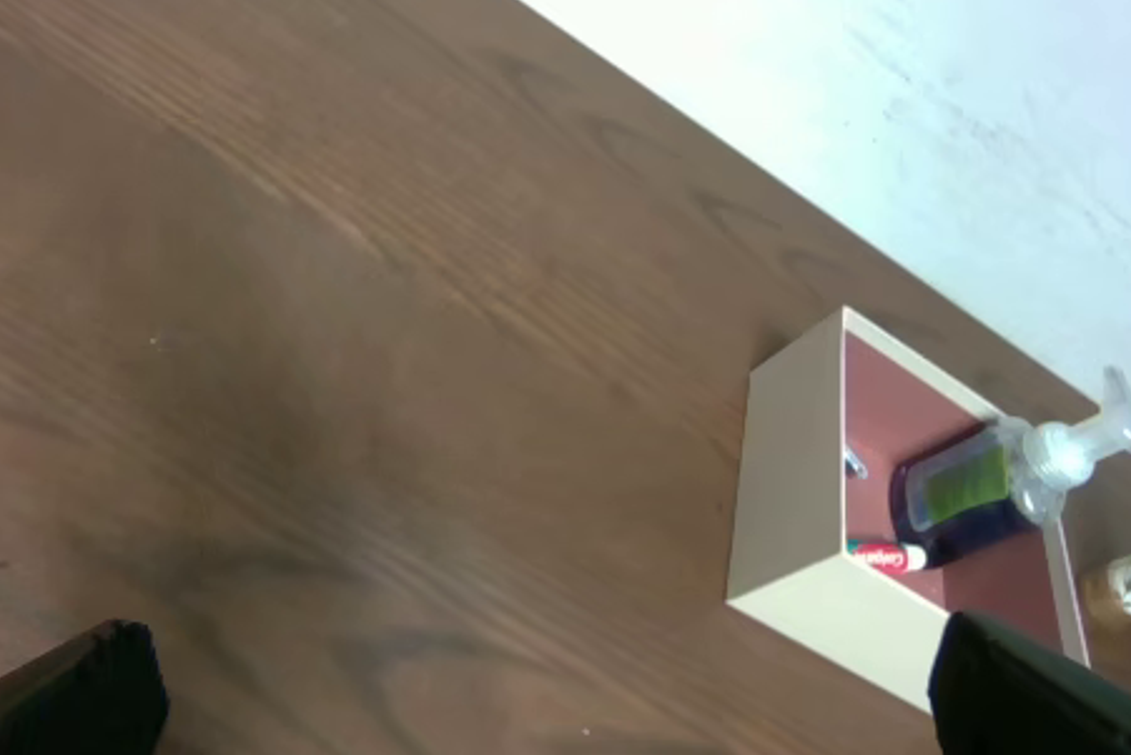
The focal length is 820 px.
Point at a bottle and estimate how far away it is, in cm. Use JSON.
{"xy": [976, 492], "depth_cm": 52.9}
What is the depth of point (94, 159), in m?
0.418
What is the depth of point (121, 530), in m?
0.338
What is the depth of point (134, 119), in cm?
44.3
